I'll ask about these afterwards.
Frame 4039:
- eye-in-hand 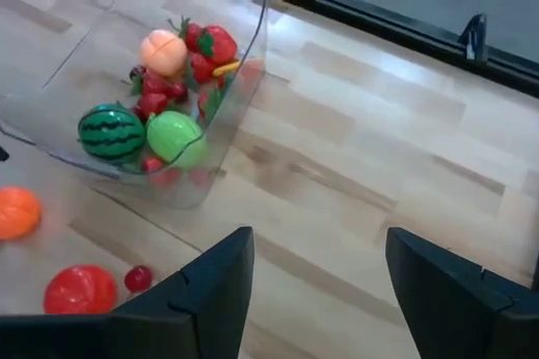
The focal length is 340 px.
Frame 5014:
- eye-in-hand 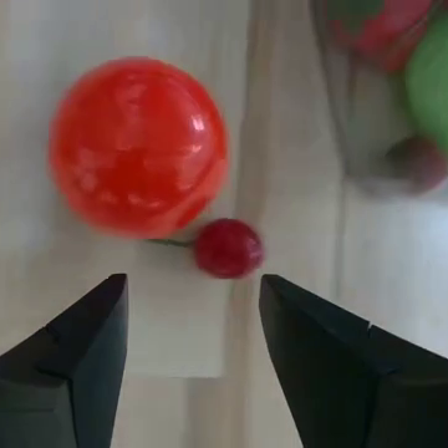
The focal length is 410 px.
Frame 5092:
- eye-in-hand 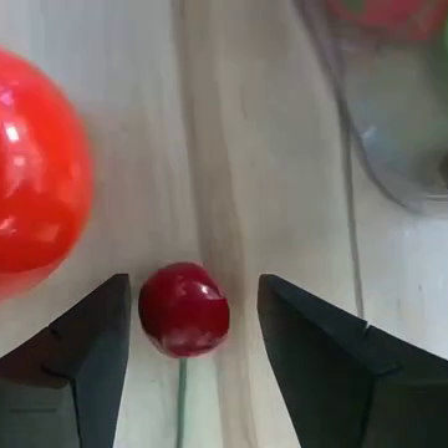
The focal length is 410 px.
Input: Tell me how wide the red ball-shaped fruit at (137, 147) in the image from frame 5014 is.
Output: 51 mm
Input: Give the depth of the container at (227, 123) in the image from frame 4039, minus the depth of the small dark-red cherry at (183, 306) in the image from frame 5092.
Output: 275 mm
